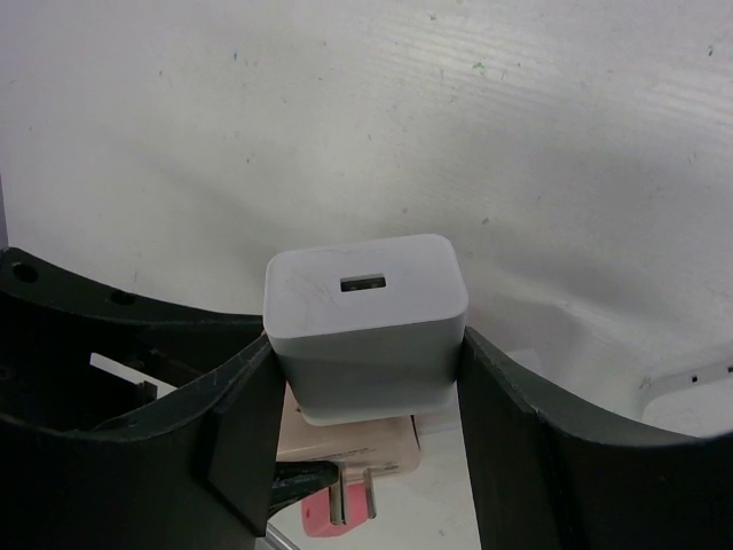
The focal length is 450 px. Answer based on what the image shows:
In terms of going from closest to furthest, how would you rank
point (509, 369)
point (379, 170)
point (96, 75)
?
1. point (509, 369)
2. point (379, 170)
3. point (96, 75)

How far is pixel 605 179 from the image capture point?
184 mm

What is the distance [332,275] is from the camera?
4.90 inches

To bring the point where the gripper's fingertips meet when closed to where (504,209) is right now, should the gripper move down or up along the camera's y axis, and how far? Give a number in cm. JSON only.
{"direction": "up", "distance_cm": 5.2}

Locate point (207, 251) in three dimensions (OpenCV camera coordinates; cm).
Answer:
(-12.5, -2.3, 33.4)

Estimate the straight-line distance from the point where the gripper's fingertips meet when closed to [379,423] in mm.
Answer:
37

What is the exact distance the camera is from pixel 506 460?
0.287ft

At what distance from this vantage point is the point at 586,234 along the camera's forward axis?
0.193 m

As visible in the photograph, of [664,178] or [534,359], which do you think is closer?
[664,178]

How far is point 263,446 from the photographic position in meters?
0.113

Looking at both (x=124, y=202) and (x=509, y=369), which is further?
(x=124, y=202)

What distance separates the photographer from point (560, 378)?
8.46 inches

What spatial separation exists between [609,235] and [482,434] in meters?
0.123

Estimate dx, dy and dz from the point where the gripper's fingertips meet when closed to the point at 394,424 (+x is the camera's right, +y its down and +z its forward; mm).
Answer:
(8, 34, 15)

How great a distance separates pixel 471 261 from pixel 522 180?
0.046 metres

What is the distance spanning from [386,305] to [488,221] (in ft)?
0.377

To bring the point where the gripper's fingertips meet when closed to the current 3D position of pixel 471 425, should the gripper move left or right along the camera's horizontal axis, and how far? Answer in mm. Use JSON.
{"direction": "right", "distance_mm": 27}

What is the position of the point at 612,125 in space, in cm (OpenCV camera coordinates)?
(9.5, -6.3, 17.8)

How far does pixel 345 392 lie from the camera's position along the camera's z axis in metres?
0.139

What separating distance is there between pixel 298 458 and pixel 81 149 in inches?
14.93

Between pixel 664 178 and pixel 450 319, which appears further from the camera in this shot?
pixel 664 178

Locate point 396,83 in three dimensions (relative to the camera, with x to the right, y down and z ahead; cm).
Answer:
(1.0, -9.9, 22.3)

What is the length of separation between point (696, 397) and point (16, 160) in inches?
24.25

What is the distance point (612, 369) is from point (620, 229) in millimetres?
63

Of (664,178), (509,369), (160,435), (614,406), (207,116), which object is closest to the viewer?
(160,435)

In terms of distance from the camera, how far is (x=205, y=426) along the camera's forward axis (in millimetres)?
75

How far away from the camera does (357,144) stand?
9.58 inches
